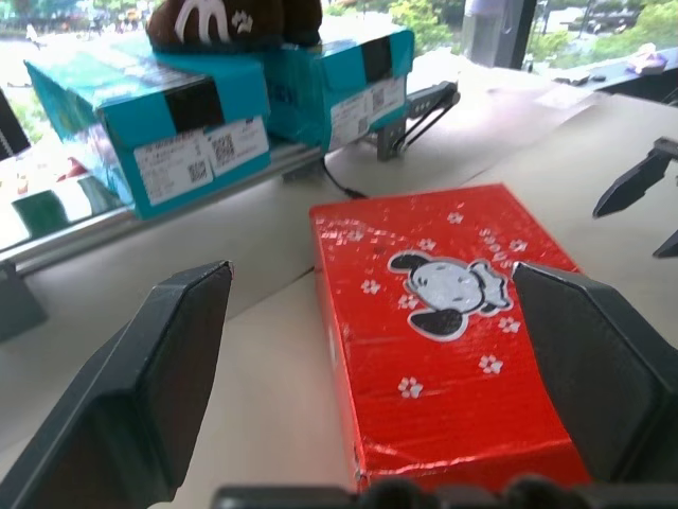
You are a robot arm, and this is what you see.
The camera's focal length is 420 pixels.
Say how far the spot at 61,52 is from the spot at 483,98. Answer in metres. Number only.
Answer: 0.536
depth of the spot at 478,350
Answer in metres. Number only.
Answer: 0.204
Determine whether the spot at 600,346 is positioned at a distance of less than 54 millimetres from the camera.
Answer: no
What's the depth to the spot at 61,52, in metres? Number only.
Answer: 0.347
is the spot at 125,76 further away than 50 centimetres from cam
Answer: no
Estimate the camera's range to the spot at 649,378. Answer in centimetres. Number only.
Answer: 5.9
